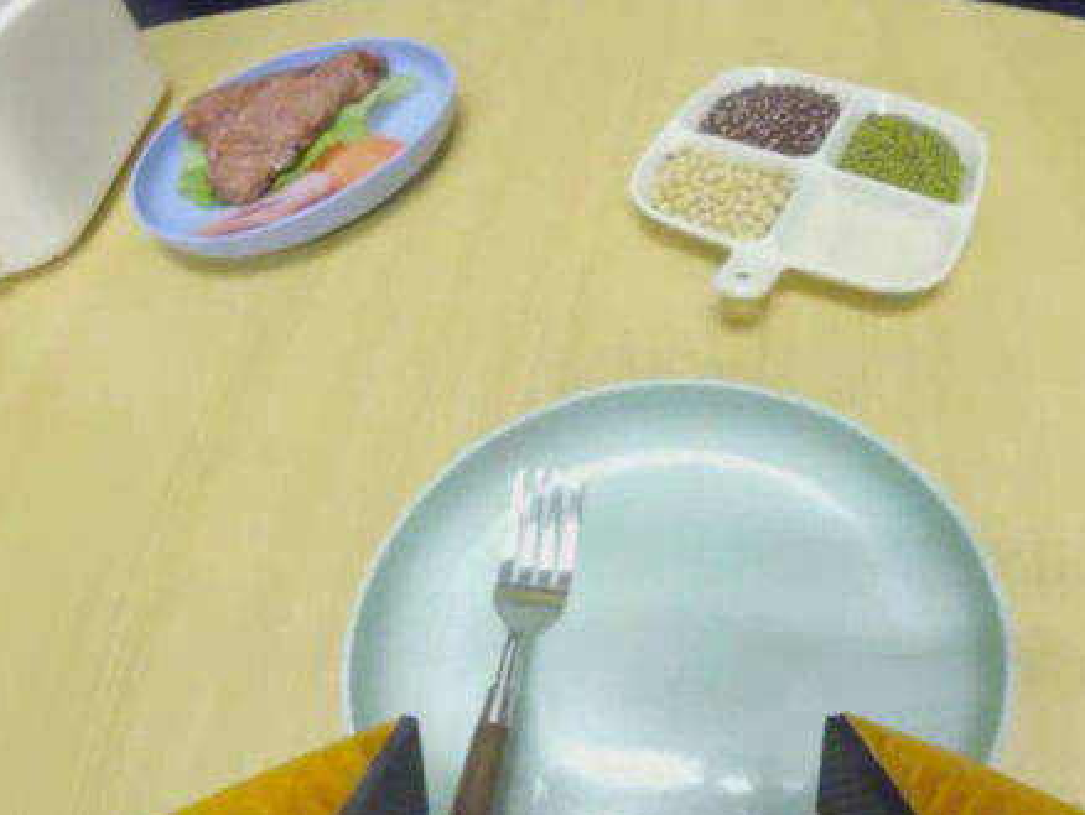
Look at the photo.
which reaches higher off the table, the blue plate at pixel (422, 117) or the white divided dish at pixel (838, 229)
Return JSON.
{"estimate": "blue plate"}
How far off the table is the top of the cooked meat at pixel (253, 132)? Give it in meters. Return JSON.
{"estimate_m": 0.052}
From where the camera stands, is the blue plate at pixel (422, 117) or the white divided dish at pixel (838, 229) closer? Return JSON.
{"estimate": "white divided dish"}
